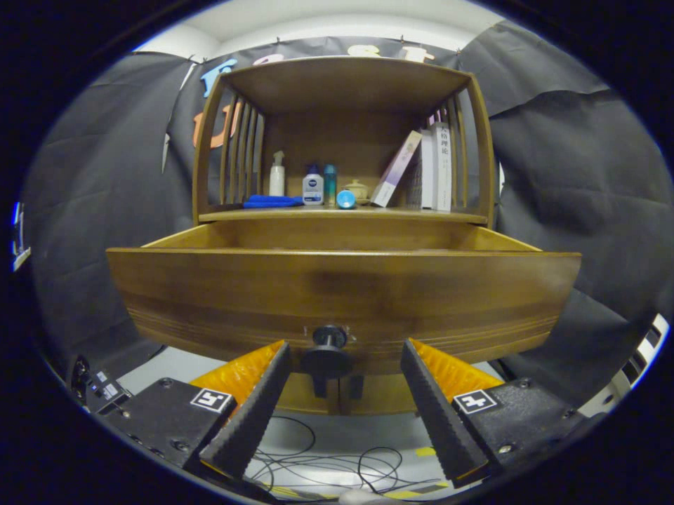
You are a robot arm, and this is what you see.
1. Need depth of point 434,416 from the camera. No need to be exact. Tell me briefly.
The estimated depth of point 434,416 from the camera is 6 centimeters.
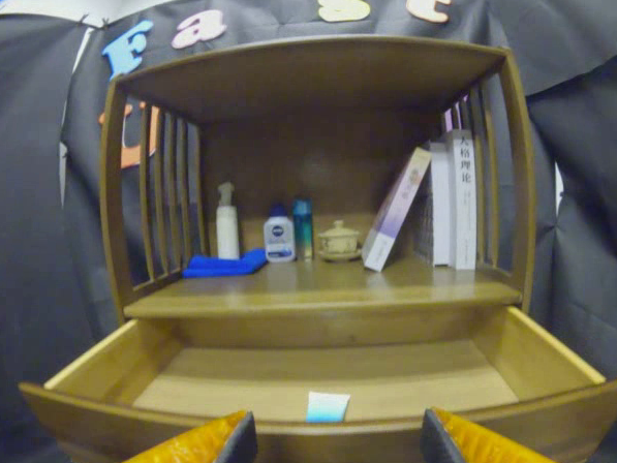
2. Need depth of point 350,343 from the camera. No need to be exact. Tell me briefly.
The estimated depth of point 350,343 from the camera is 45 centimeters.
